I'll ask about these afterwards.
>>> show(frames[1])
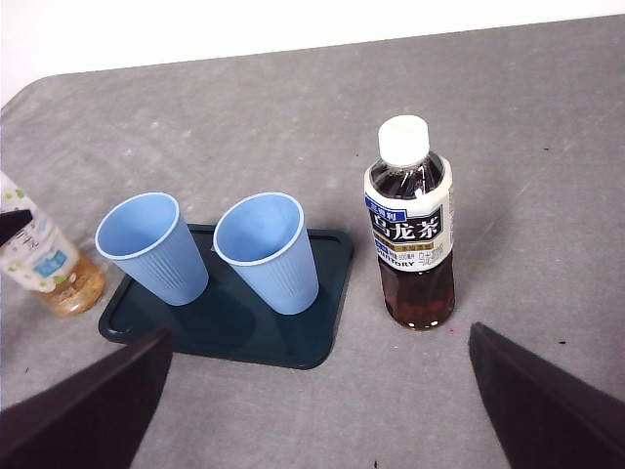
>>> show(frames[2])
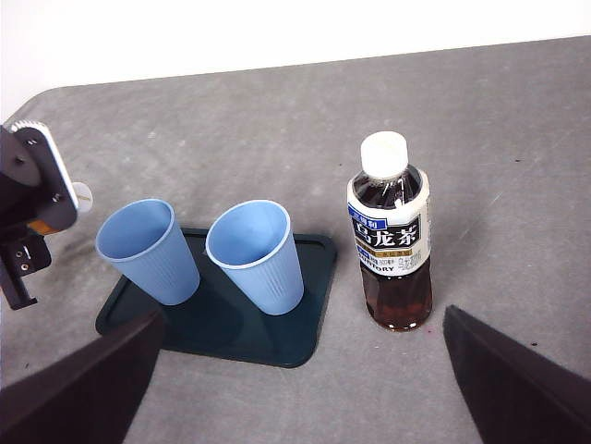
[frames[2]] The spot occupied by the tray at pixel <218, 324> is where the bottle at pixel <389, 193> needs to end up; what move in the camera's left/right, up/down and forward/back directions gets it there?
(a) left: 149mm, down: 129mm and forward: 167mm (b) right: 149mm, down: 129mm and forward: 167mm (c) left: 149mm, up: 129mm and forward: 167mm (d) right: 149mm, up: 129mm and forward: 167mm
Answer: a
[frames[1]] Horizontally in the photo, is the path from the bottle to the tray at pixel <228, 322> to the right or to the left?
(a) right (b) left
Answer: b
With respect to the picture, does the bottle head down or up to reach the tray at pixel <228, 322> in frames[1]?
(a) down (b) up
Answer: a
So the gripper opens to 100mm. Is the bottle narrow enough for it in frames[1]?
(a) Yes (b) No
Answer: a
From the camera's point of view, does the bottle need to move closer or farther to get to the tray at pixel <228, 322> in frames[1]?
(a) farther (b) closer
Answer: a
